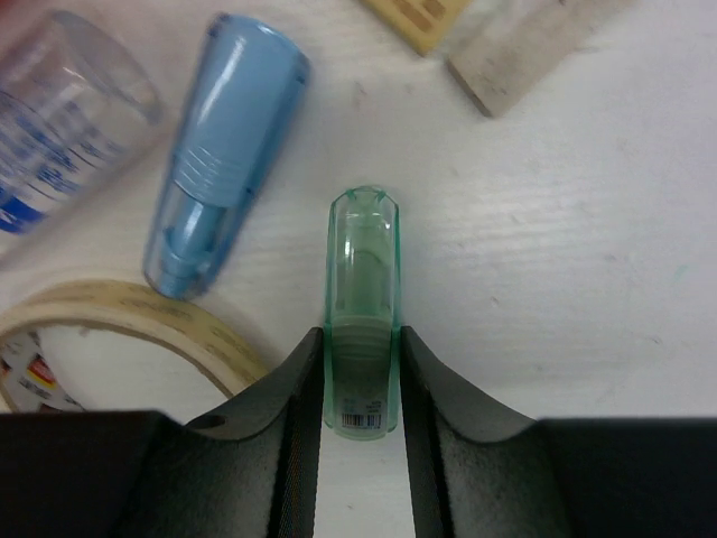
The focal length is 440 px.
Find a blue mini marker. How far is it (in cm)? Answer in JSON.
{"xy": [224, 146], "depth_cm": 11.6}
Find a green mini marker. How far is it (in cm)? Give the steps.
Location: (361, 259)
Endpoints: (361, 186), (361, 439)
Apparent span = 439 − 186 = 253 px
Physical span ≈ 8.1 cm
Depth = focal length × physical span ÷ apparent span = 440 × 8.1 ÷ 253 = 14.1 cm
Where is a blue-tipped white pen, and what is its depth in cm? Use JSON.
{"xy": [56, 135], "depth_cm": 10.9}
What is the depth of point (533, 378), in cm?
15.6
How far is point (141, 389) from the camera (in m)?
0.159
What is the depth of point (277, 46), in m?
0.108
